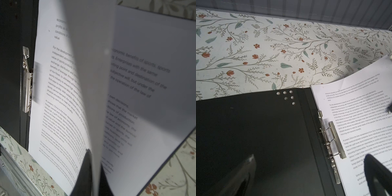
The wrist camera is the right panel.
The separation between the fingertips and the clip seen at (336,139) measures 0.137 m.
